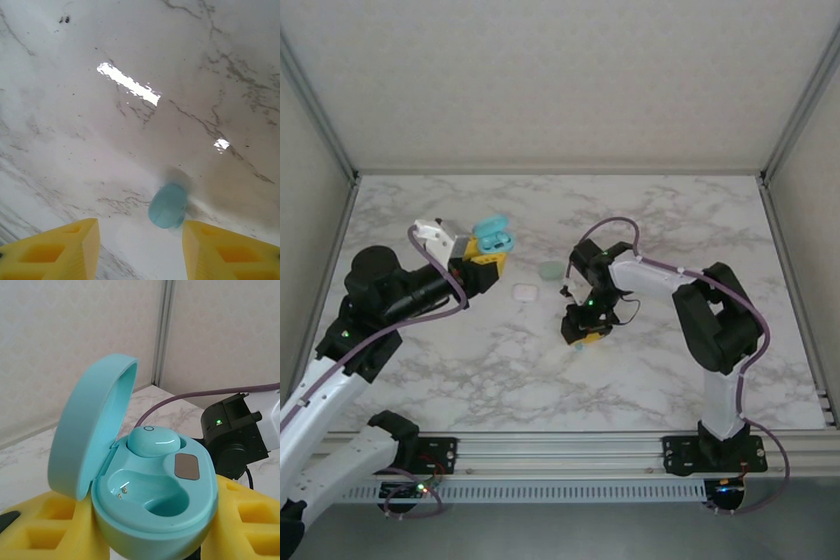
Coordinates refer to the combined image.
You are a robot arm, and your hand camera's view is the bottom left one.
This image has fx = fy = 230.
Give the depth of the rounded teal plastic charging case seen at (x=154, y=507) relative to the camera. Give it in millimeters. -> 69 millimeters
Roughly how much farther back than the point at (x=270, y=434) is the point at (x=266, y=314), in millimeters? -> 390 millimeters
If I'm looking through this camera, how far away is the point at (x=105, y=338), in millimeters? -> 716 millimeters
How far off is the point at (x=215, y=510) from whoever took this picture, in millimeters? -> 63 millimeters
the camera and the point at (x=15, y=322) less than 1000 millimeters apart? -> yes
So is the point at (x=223, y=407) further from the camera than 180 millimeters, would you say? -> yes
